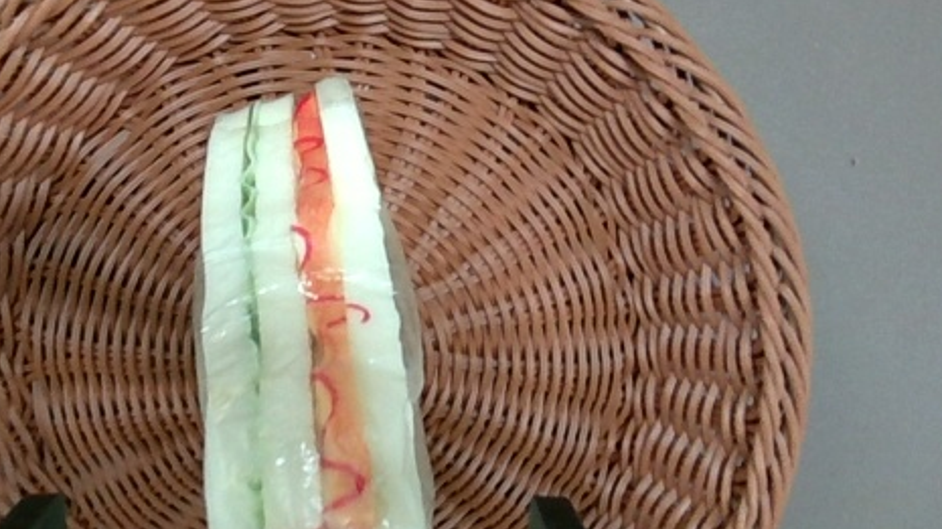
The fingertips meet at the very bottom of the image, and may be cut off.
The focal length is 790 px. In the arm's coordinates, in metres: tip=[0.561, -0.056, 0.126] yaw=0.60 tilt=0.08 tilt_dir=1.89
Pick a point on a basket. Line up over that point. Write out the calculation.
Basket: at (584, 191)
Spot straight below the gripper: (304, 500)
Offset right in the picture ≈ 0.095 m
Offset up in the picture ≈ 0.064 m
Picture right, in the arm's axes = (cos(yaw), sin(yaw)) = (cos(0.60), sin(0.60)) = (0.825, 0.565)
Picture up, in the arm's axes = (-sin(yaw), cos(yaw)) = (-0.565, 0.825)
Move = offset right × picture right + offset up × picture up = 0.095 × (0.825, 0.565) + 0.064 × (-0.565, 0.825) = (0.042, 0.106) m
Target = tip + move = (0.561, -0.056) + (0.042, 0.106) = (0.603, 0.050) m
Distance to move = √(0.042² + 0.106²) = 0.114 m
Lined up before moving (within 0.02 m)? 0.114 ≥ 0.02, so no
